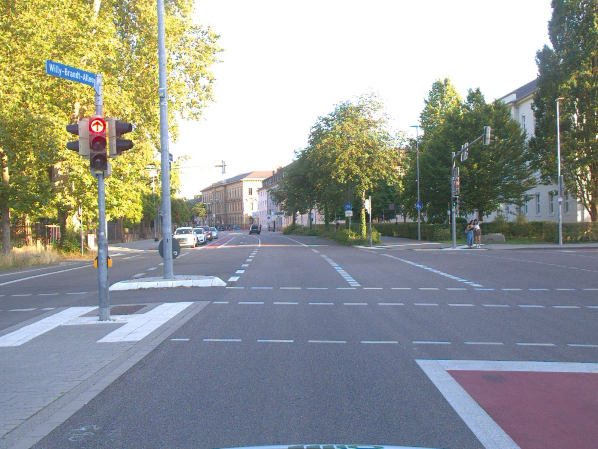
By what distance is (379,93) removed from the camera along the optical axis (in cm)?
4355

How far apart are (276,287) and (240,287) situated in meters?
0.90

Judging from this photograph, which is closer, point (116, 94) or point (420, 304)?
point (420, 304)

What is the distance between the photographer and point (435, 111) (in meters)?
54.4

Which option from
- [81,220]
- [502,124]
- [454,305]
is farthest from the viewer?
[502,124]

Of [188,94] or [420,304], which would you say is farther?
[188,94]

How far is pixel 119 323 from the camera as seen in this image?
9565 mm

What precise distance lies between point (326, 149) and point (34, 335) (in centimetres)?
3555

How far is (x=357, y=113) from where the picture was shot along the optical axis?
140 feet

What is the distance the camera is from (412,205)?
176 feet

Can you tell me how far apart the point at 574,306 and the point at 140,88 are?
107 ft

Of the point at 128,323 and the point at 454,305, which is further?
the point at 454,305

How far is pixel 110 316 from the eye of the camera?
32.6ft

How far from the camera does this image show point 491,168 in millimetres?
45219

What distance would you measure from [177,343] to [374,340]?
8.56 ft

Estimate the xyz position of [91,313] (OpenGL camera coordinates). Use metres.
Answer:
(-3.81, -1.56, -11.14)

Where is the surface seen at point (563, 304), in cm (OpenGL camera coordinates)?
(535, -154, -1217)

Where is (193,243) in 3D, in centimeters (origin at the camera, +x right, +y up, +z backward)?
(-852, -142, -4889)

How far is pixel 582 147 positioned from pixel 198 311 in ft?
116

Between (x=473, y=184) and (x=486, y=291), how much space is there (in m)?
32.2

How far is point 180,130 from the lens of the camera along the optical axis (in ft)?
131

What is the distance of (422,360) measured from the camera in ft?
22.9

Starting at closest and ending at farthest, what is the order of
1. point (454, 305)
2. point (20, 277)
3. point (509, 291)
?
1. point (454, 305)
2. point (509, 291)
3. point (20, 277)
